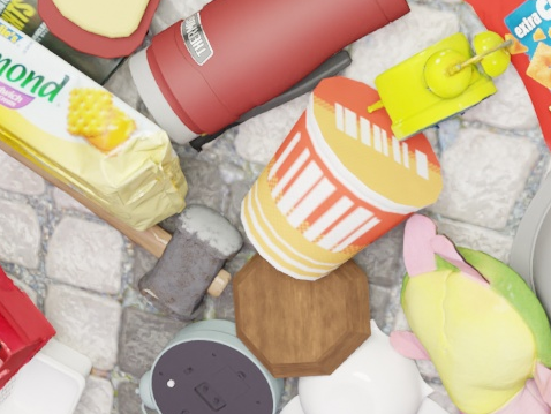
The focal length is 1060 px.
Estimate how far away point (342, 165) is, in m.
0.773
